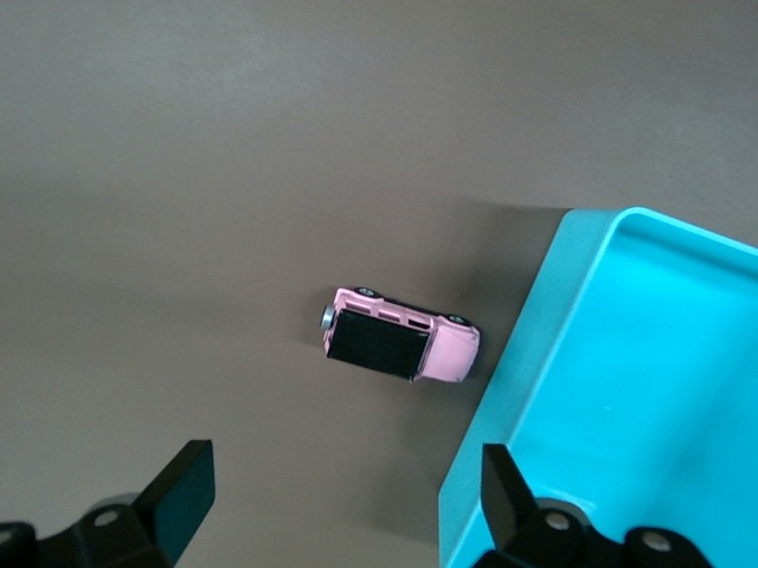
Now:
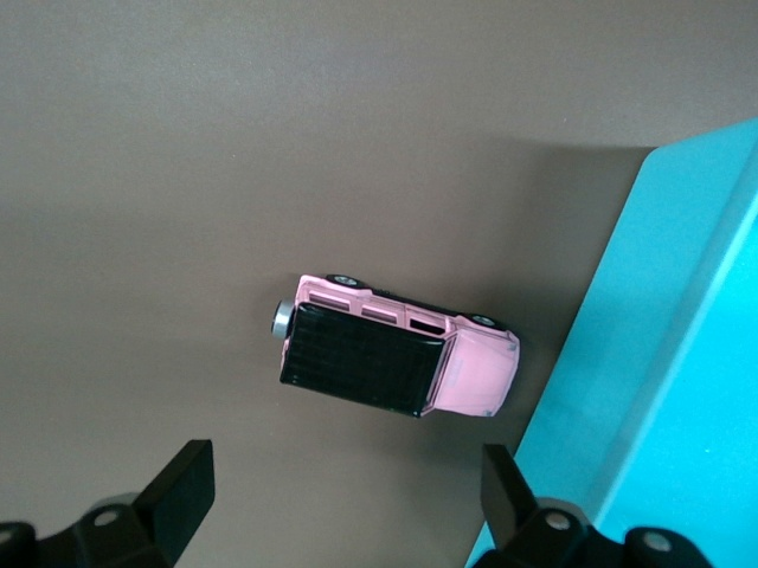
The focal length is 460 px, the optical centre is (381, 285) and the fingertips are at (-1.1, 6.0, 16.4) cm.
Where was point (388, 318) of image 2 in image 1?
[394, 318]
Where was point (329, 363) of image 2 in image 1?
[358, 346]
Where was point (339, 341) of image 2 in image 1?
[364, 332]
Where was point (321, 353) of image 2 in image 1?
[353, 340]
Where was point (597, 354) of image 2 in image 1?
[525, 343]
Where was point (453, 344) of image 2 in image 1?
[435, 335]
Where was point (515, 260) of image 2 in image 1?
[478, 280]
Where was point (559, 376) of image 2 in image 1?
[505, 357]
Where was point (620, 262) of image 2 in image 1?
[542, 284]
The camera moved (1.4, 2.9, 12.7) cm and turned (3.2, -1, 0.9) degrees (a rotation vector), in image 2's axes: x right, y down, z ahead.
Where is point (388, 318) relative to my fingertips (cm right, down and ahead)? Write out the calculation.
In image 1: (394, 318)
Lens distortion: small
With the camera's turn undone = (394, 318) rotated by (-3.2, 1, -0.9) degrees = (403, 344)
Disparity in y = 344 - 318 = 26 px
Pixels from centre = 344 - 285 = 59 px
Depth = (focal length · move down - pixels from centre · move ahead) / disparity = (460 · 2.9 - 59 · 12.7) / 26 = (1334 - 749.3) / 26 = 584.7 / 26 = 22.5 cm
Right of the camera = (x - centre x) · depth / focal length = (388 - 381) · 22.5 / 460 = 0.3 cm
Down from the camera = (y - centre y) · depth / focal length = (318 - 285) · 22.5 / 460 = 1.6 cm
Offset = (right, down, depth) - fingertips = (0.3, 1.6, 22.5) - (-1.1, 6.0, 16.4) = (1.4, -4.4, 6.1) cm
If I closed now, would that point be between the fingertips? no
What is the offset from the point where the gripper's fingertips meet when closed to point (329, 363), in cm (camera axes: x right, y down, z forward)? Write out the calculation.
In image 1: (358, 346)
Lens distortion: small
With the camera's turn undone = (358, 346) rotated by (-3.2, 1, -0.9) degrees = (367, 373)
Disparity in x = 367 - 329 = 38 px
Pixels from centre = 367 - 381 = -14 px
Depth = (focal length · move right - pixels from centre · move ahead) / disparity = (460 · 1.4 - (-14) · 12.7) / 38 = (644 - (-177.8)) / 38 = 821.8 / 38 = 21.6 cm
Right of the camera = (x - centre x) · depth / focal length = (329 - 381) · 21.6 / 460 = -2.4 cm
Down from the camera = (y - centre y) · depth / focal length = (363 - 285) · 21.6 / 460 = 3.7 cm
Offset = (right, down, depth) - fingertips = (-2.4, 3.7, 21.6) - (-1.1, 6.0, 16.4) = (-1.3, -2.3, 5.2) cm
If I closed now, would that point be between the fingertips? no
